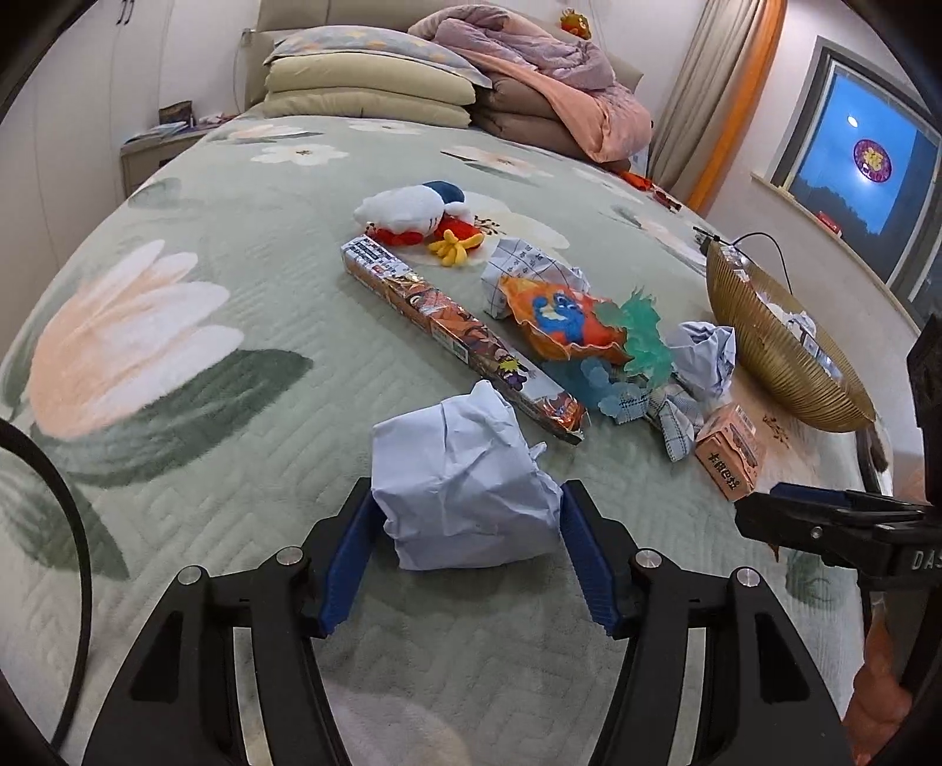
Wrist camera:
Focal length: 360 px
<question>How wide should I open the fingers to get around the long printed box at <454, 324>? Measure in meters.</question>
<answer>0.020 meters.</answer>
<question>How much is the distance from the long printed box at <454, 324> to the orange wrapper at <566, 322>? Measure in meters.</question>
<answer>0.051 meters.</answer>
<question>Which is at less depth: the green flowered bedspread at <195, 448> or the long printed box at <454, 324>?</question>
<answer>The green flowered bedspread.</answer>
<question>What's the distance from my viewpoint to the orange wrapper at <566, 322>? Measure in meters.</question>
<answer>0.156 meters.</answer>
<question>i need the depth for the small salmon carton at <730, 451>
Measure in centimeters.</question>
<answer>15.4 centimeters.</answer>
